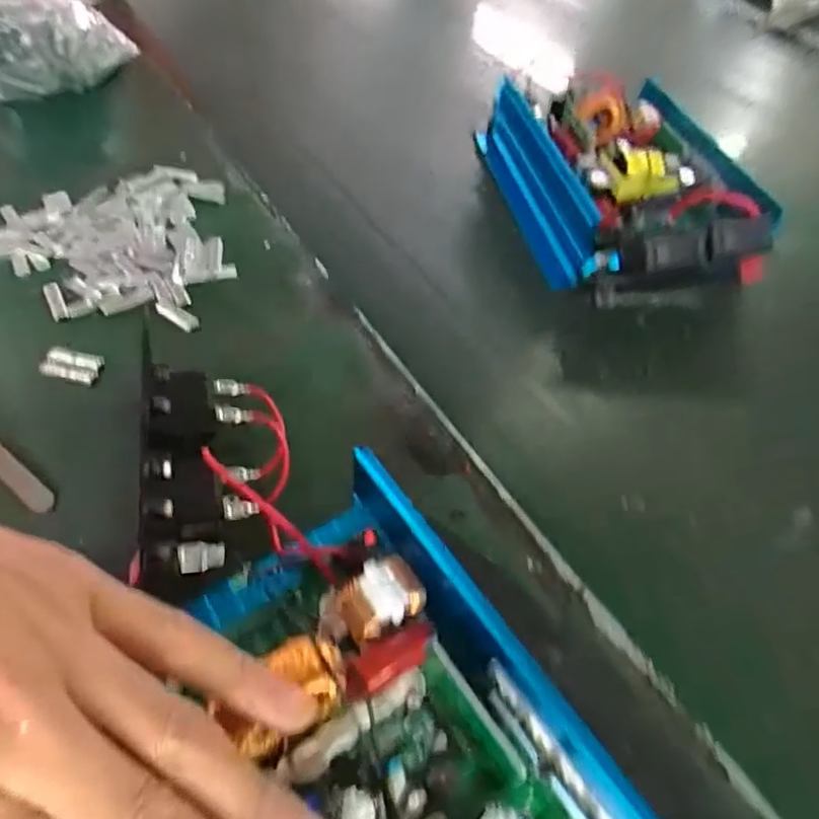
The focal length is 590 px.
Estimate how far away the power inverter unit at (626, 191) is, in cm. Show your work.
Opposite edges: (504, 203), (779, 205)
Physical span ≈ 20.4 cm
Span in the image = sqrt((779 - 504)^2 + (205 - 203)^2) = 275 px
Distance = focal length * physical span / span in the image = 590 * 20.4 / 275 = 43.8 cm
